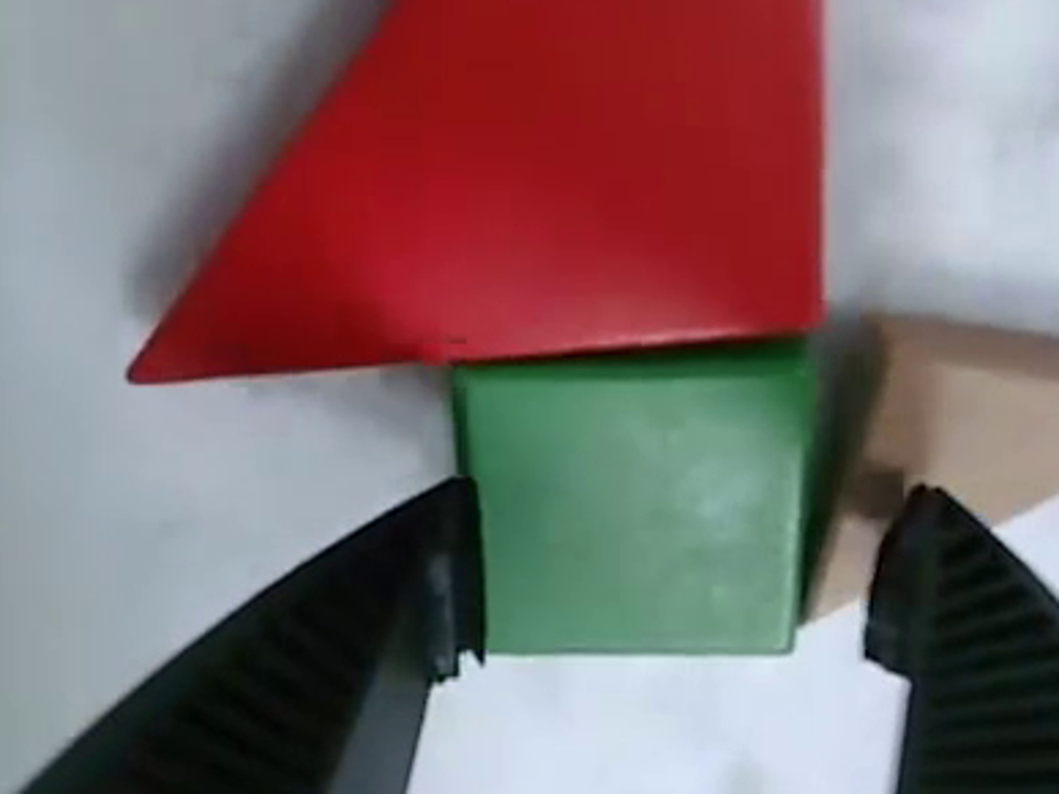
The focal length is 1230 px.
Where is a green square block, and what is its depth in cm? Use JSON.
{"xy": [640, 478], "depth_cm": 12.5}
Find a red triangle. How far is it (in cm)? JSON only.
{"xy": [560, 159], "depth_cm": 11.1}
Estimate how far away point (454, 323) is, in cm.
11.8
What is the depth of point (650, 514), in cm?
12.6
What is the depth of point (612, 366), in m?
0.121
